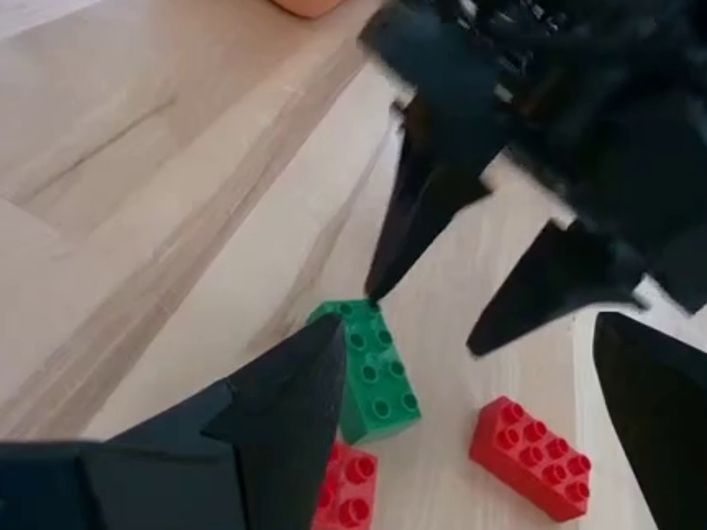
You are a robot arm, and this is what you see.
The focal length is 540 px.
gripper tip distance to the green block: 14.2 cm
